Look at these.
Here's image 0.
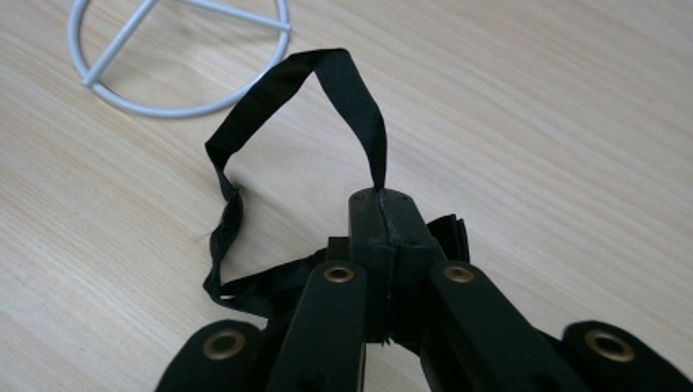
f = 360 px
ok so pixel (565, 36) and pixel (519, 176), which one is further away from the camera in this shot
Pixel (565, 36)
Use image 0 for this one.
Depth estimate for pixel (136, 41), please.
About 0.223 meters
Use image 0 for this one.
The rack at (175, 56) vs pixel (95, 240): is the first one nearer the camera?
No
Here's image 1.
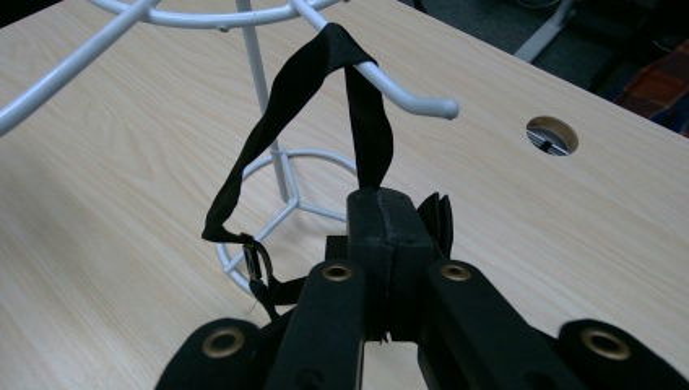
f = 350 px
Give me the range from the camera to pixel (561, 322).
About 0.252 meters
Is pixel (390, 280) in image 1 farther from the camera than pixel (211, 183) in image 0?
No
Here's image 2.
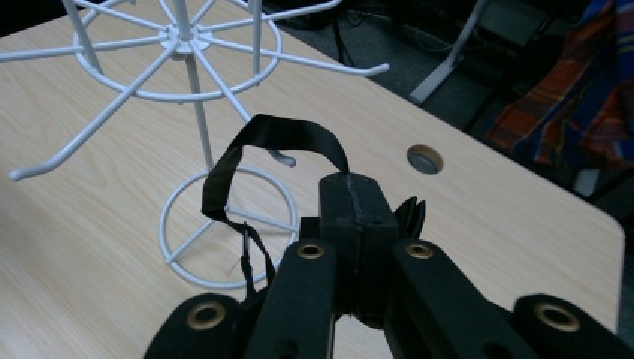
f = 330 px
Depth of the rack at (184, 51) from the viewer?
About 0.165 meters
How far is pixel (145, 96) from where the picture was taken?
About 0.141 meters
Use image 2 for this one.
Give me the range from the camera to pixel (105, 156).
About 0.358 meters
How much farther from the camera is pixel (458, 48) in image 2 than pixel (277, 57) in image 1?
1.152 meters
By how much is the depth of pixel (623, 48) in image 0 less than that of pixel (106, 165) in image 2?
0.102 meters
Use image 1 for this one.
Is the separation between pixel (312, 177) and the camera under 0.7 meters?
Yes
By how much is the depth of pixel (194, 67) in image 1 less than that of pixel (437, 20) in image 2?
1.442 meters
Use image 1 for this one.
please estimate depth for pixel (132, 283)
About 0.259 meters
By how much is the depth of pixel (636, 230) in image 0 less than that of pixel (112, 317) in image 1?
0.037 meters
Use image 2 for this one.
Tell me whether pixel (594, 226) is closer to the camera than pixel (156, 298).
No
